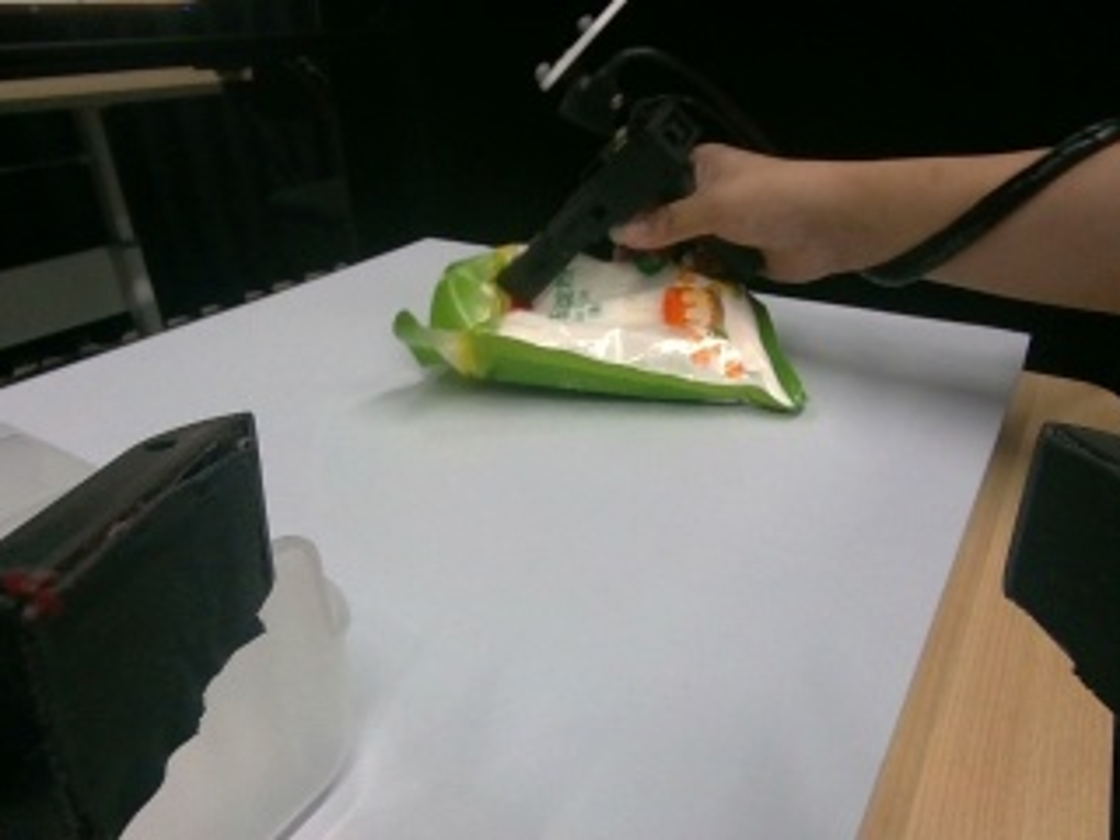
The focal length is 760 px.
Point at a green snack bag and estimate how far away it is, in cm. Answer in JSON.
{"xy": [645, 330], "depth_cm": 41.6}
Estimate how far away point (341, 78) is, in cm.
140.0
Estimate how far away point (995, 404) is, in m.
0.404
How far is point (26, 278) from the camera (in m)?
1.548
